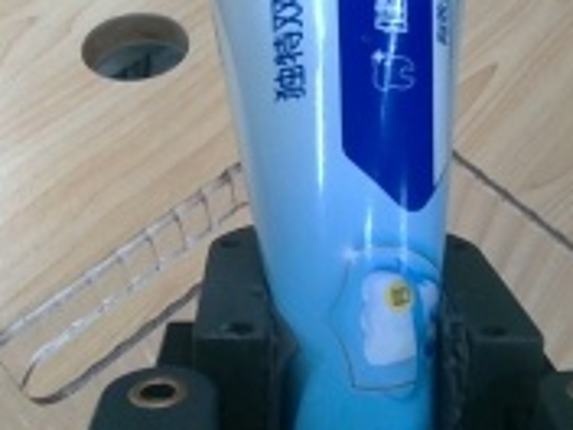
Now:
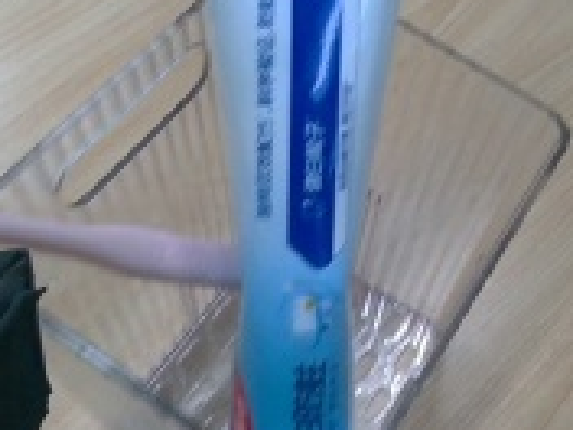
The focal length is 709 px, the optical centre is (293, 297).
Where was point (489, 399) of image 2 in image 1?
out of view
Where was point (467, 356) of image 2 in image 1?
out of view
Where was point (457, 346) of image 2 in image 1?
out of view
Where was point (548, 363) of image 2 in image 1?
out of view
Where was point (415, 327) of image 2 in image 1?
out of view
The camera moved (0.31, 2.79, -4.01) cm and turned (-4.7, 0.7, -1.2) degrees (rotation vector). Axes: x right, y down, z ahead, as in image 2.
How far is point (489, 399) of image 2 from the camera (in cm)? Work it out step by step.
Match in image 1: out of view, so can't triangulate
Depth by eye ≈ 24.3 cm
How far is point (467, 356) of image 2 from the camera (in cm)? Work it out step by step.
Match in image 1: out of view, so can't triangulate
Depth by eye ≈ 25.1 cm
